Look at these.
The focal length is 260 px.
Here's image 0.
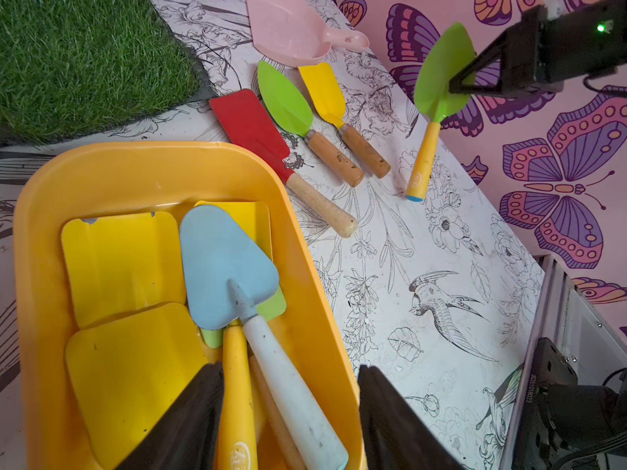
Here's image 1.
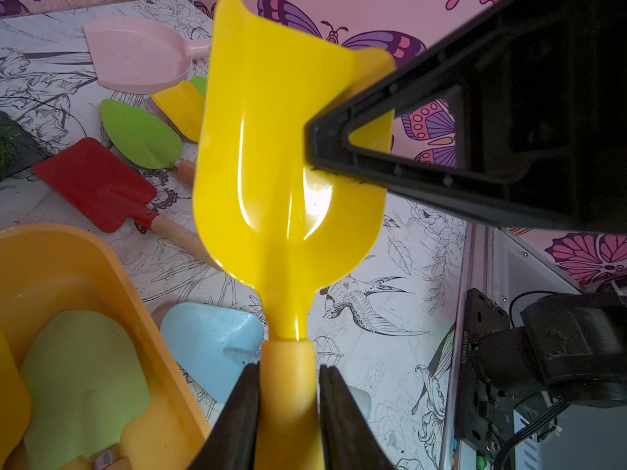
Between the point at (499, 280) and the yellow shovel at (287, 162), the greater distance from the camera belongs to the point at (499, 280).
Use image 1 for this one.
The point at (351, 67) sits 9.5cm from the camera.
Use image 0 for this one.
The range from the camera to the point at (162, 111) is 24.4cm.
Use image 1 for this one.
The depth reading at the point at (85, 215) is 22.8cm.
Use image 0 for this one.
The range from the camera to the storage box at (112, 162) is 16.4cm.
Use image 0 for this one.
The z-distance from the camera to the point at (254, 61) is 35.0cm.
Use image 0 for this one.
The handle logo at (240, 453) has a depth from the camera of 15.7cm.
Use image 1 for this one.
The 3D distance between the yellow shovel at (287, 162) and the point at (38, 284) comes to 23.1cm.
